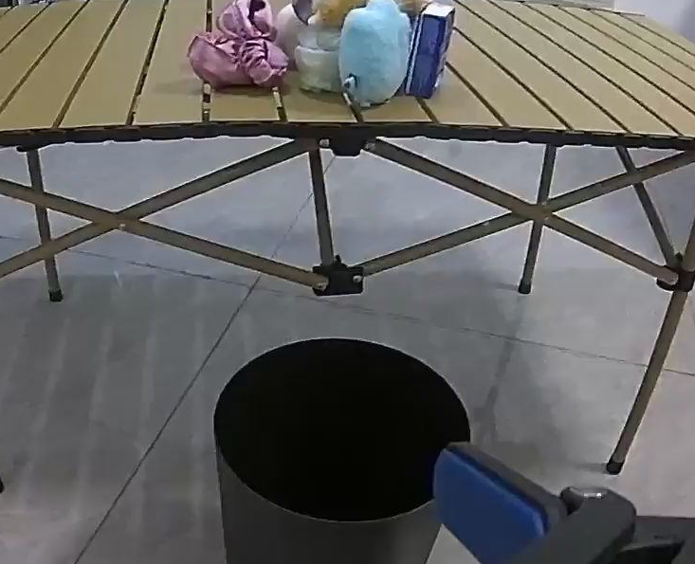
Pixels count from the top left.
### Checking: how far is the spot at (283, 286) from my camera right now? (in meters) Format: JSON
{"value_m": 1.229}

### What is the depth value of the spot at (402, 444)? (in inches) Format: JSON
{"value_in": 27.7}

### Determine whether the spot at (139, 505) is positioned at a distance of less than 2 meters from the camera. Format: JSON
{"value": true}

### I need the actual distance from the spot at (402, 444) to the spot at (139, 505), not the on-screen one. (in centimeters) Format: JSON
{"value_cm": 34.4}

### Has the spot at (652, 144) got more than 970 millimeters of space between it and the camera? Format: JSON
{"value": false}

